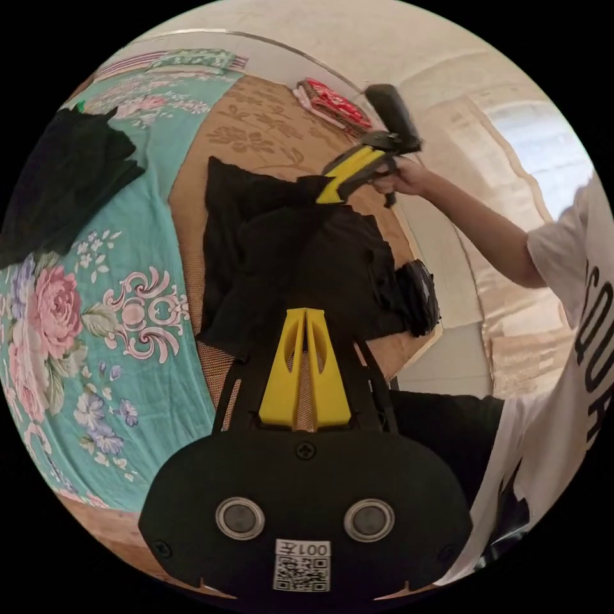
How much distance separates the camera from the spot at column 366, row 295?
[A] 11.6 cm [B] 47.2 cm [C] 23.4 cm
[B] 47.2 cm
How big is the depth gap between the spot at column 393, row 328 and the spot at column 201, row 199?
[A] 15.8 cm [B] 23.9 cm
[B] 23.9 cm
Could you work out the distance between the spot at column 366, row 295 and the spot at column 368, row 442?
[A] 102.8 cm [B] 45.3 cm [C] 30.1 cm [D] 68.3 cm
[B] 45.3 cm
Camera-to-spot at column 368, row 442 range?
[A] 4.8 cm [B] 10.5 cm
[A] 4.8 cm
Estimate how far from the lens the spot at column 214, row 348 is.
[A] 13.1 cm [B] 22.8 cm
[B] 22.8 cm
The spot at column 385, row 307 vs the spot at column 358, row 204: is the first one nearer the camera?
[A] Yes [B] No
[A] Yes
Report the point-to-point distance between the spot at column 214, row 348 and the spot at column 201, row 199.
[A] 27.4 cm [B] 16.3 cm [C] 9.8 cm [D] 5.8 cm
[A] 27.4 cm
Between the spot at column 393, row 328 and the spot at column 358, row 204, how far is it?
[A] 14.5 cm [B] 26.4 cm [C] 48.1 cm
[C] 48.1 cm
